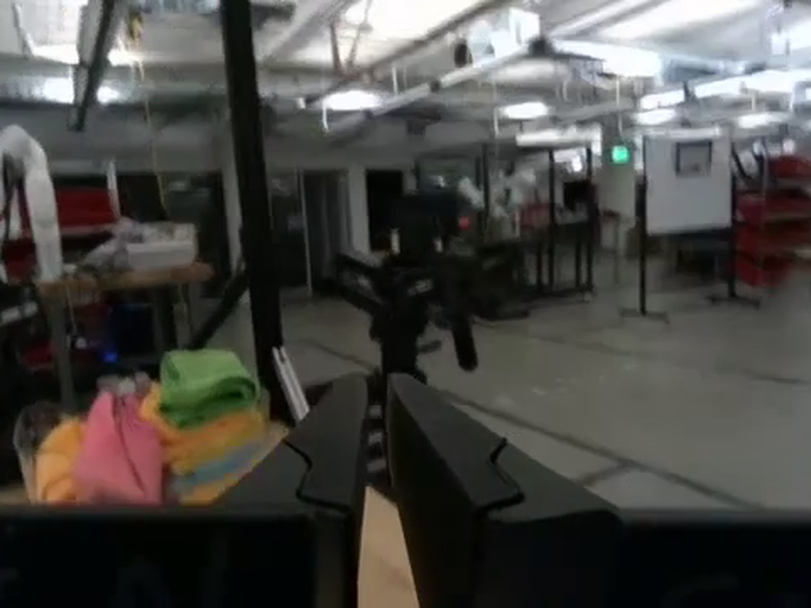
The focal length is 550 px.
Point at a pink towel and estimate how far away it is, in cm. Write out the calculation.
Location: (120, 458)
Endpoints: (81, 445), (161, 449)
Size in the image = √((161 - 81)² + (449 - 445)²) = 80 px
Physical size ≈ 8.1 cm
Depth = focal length × physical size / size in the image = 550 × 8.1 / 80 = 55.7 cm
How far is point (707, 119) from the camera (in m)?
4.984
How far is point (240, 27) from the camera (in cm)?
75.2
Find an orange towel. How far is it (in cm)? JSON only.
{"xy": [56, 455], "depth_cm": 56.5}
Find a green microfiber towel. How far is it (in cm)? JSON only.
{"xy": [206, 382], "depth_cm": 57.3}
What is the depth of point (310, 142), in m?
5.318
